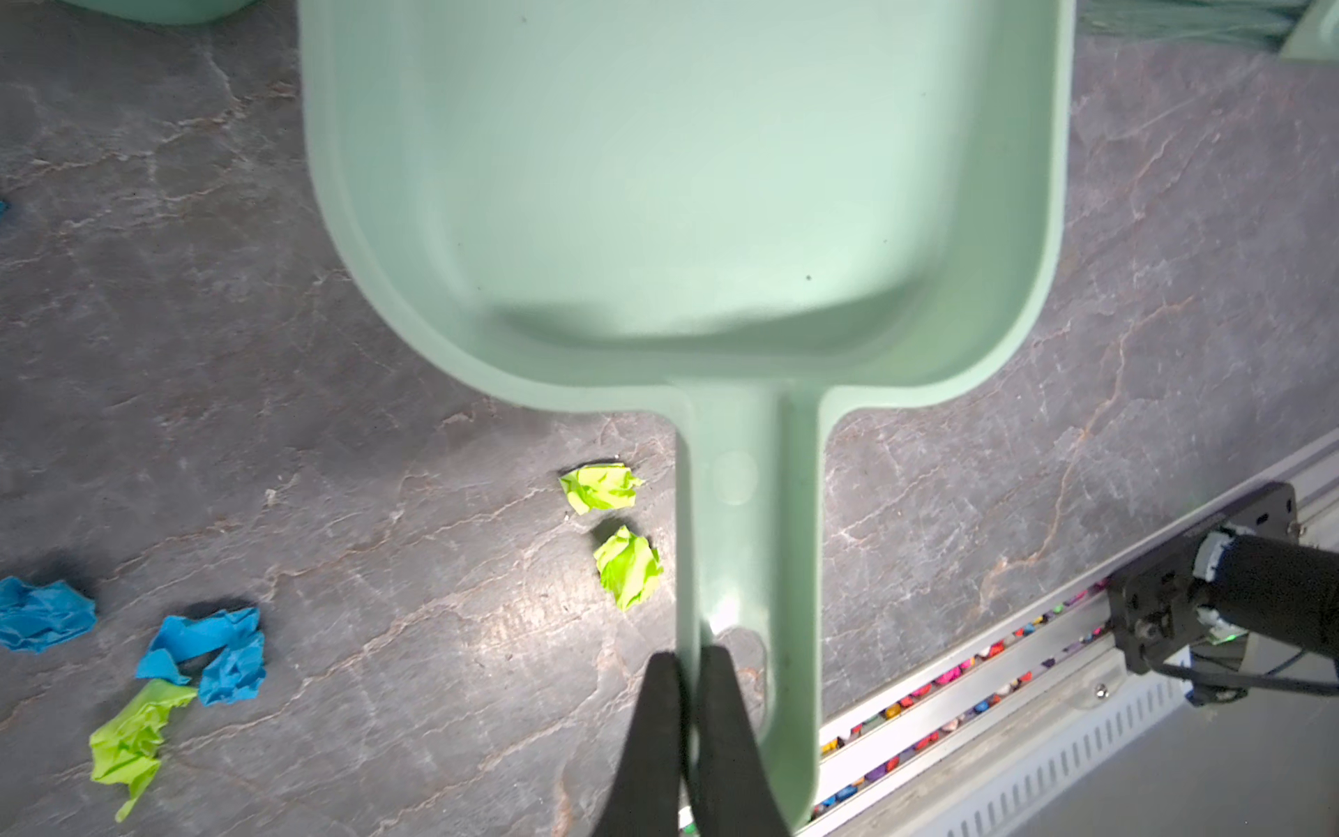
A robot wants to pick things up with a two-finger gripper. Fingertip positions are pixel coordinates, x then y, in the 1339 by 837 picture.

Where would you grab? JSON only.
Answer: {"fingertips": [[575, 589], [669, 532]]}

